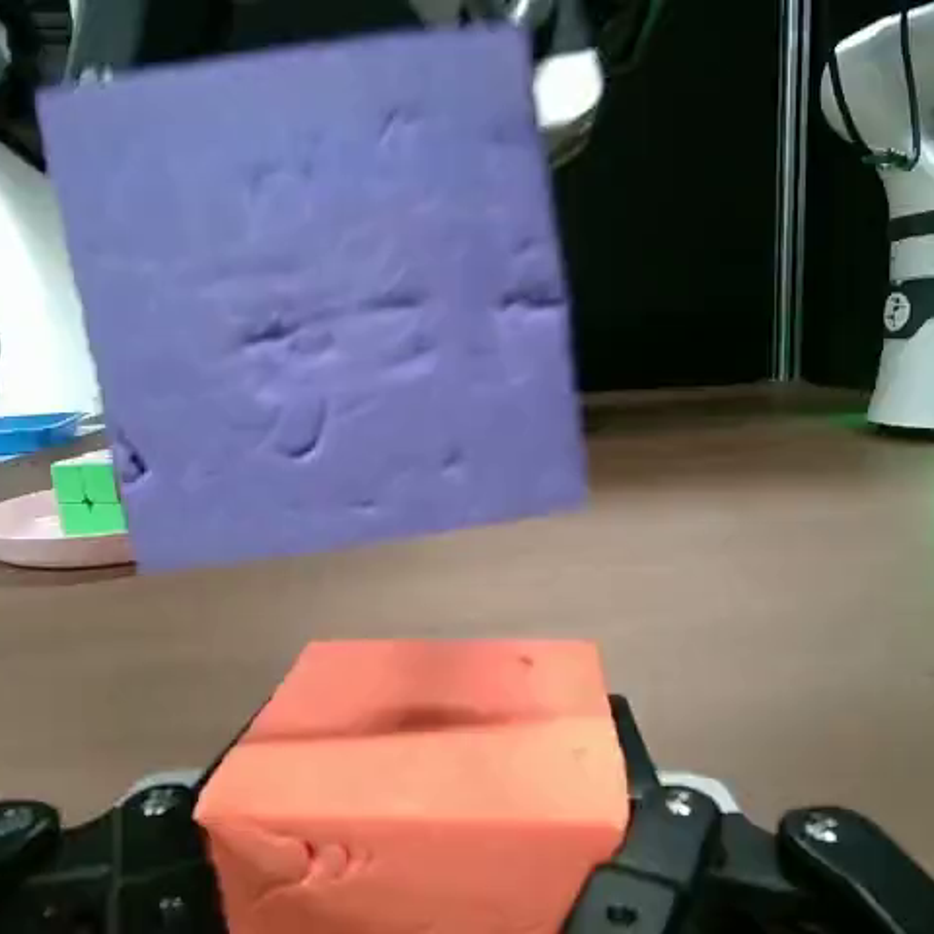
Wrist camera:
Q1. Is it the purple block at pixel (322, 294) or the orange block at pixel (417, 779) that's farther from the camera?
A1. orange block

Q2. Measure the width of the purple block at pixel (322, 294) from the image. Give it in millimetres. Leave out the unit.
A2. 56

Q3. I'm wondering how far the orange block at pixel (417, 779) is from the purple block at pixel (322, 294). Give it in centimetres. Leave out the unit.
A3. 6.9

